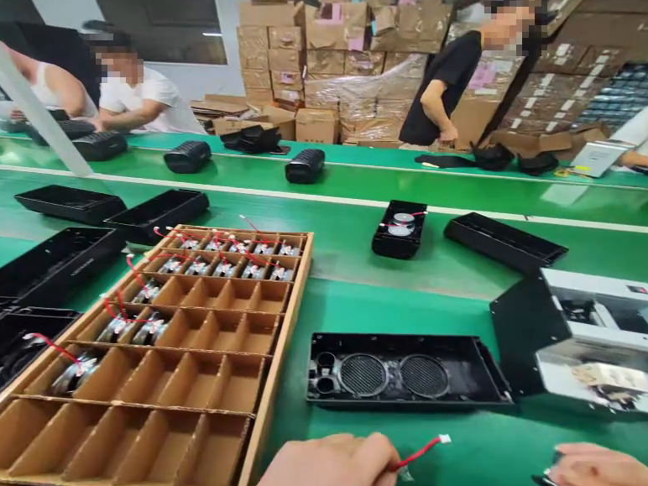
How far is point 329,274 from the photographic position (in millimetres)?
530

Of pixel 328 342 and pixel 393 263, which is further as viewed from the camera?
pixel 393 263

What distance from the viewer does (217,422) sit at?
286 millimetres

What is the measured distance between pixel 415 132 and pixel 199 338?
183.8cm

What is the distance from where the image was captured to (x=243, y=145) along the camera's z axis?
1.204 m

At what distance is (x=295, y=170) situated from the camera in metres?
0.898

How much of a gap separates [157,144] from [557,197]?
7.392 ft

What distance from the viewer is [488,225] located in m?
0.643

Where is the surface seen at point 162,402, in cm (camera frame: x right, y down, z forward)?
(-16.8, 22.0, 26.5)

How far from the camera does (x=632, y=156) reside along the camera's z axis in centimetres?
120.6

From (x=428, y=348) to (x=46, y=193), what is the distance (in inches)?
43.97

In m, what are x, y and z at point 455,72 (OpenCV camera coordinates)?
(0.609, -1.042, 1.261)

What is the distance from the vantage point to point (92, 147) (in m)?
1.087

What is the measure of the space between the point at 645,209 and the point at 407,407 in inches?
56.24

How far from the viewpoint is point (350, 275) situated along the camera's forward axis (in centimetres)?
53.1

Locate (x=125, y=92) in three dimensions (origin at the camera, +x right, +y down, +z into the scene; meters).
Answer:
(-1.125, -1.129, 1.571)

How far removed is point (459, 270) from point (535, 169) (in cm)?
95.8

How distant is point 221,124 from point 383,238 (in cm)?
352.0

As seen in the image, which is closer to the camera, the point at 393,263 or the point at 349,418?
the point at 349,418

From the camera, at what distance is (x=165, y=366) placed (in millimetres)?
332
